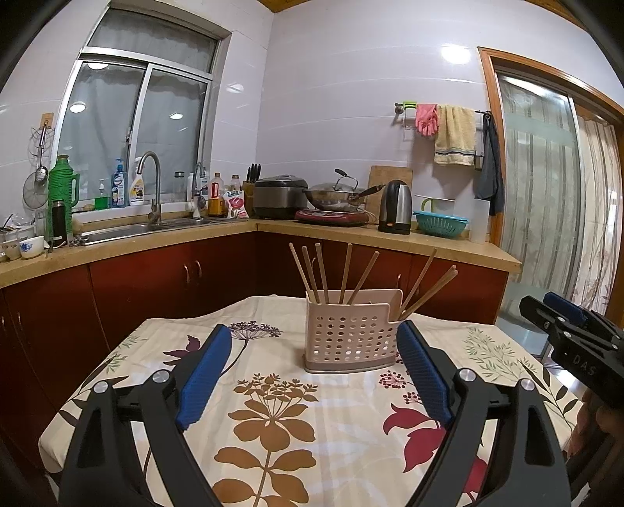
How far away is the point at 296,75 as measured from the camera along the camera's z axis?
143.2 cm

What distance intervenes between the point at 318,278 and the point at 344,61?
4.950ft

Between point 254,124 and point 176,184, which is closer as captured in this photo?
point 176,184

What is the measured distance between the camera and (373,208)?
1321mm

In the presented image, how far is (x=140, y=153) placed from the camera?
109.1 centimetres

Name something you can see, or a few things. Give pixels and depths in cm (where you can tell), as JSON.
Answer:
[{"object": "kettle", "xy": [396, 207], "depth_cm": 93.5}, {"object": "kitchen counter", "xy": [351, 234], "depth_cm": 89.1}, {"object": "bench", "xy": [273, 429], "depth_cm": 27.8}, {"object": "sink", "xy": [148, 228]}, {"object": "teal colander", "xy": [441, 224], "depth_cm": 97.0}, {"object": "perforated utensil holder", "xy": [347, 337], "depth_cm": 39.6}]

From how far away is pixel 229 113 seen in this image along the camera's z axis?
141.9cm

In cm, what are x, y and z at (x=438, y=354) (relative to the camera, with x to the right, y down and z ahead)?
(5.2, 3.9, 8.5)

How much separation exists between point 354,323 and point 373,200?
1.07 meters

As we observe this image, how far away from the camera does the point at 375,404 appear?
1.098ft

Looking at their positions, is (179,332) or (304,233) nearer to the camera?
(179,332)

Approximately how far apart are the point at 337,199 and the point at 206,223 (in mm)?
631

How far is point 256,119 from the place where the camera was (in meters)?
1.65

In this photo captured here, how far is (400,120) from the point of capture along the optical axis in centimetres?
118.3

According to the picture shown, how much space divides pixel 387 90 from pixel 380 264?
1.15 metres

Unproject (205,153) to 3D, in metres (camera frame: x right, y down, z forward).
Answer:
(-0.754, -0.759, 1.418)

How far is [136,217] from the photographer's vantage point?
1.02m

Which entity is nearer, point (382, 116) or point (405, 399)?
point (405, 399)
